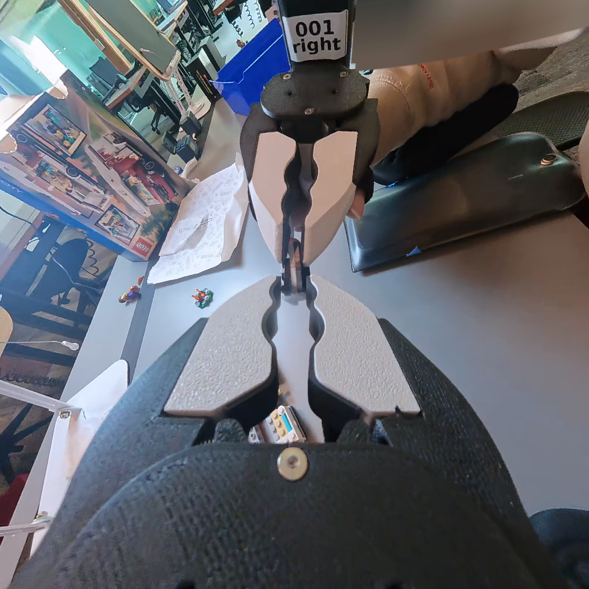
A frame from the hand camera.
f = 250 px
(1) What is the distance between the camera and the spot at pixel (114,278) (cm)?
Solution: 58.5 cm
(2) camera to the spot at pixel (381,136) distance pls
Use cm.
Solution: 23.6 cm
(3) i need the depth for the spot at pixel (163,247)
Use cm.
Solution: 50.9 cm
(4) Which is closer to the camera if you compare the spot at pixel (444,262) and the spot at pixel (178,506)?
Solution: the spot at pixel (178,506)
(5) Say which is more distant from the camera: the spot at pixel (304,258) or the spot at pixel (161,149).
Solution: the spot at pixel (161,149)
